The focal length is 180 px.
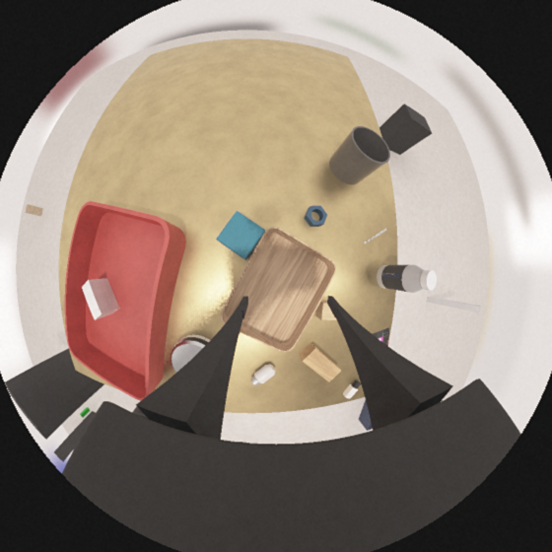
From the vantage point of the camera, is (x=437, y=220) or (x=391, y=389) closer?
(x=391, y=389)

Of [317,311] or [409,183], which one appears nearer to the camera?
[317,311]

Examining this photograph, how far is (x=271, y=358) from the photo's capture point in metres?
0.294

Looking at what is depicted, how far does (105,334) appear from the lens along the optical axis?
24.5 cm

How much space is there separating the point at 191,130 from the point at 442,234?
247.9 cm

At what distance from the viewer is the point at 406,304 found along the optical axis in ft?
4.654

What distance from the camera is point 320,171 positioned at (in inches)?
11.43

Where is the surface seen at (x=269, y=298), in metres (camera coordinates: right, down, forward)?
(-0.010, 0.035, 0.286)

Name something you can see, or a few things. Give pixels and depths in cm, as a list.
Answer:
- plug (263, 375): 27.1 cm
- mug (354, 160): 22.7 cm
- nut (318, 212): 28.6 cm
- block (241, 235): 23.1 cm
- bottle (406, 278): 23.4 cm
- tray (280, 289): 28.7 cm

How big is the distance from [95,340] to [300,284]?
1.515ft

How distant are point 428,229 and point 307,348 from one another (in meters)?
2.059

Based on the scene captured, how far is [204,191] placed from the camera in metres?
0.266

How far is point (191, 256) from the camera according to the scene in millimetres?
269

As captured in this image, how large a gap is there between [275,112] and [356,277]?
37.7 centimetres

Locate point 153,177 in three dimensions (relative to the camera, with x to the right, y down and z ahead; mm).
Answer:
(-229, -183, 250)

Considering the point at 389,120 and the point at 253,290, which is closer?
the point at 253,290

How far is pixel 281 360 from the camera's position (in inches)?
11.69

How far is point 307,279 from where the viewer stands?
0.959ft
